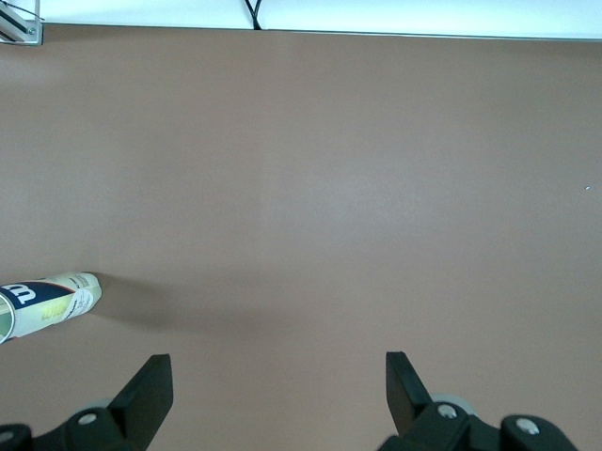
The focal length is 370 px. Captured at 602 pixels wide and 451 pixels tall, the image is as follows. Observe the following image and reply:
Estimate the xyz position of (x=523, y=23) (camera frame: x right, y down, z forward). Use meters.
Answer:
(0.380, -0.353, 0.623)

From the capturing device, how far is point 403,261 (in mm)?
647

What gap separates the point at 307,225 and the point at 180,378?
0.35m

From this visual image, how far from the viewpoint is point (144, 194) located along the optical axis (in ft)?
2.12

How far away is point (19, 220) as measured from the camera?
0.65m

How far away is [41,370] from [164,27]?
65.4 centimetres

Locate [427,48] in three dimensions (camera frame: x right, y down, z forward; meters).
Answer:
(0.223, -0.321, 0.649)

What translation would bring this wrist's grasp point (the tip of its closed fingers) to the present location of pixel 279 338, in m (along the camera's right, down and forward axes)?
(-0.031, 0.139, 0.482)

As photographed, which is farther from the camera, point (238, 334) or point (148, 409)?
point (238, 334)

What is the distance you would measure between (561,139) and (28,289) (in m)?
0.89

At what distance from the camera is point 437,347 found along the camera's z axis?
25.43 inches

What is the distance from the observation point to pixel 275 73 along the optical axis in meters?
0.65

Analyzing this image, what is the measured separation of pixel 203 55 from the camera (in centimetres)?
64.8

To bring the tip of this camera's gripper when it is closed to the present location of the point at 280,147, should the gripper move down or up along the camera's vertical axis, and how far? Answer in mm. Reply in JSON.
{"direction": "up", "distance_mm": 200}

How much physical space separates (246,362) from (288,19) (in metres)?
0.61

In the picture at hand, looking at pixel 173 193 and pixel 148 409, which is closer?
pixel 148 409

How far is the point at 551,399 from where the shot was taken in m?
0.65

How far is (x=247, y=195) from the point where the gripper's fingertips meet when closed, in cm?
50.4

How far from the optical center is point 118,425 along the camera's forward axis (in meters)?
0.11

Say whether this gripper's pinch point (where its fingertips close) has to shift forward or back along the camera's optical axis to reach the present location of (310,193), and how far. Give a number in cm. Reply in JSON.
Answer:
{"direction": "forward", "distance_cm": 48.3}

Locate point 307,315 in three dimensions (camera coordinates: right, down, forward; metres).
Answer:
(0.007, 0.157, 0.646)

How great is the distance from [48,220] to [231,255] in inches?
13.25

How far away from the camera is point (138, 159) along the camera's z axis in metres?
0.65

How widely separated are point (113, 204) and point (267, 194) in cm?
27.7

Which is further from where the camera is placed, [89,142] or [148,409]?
[89,142]
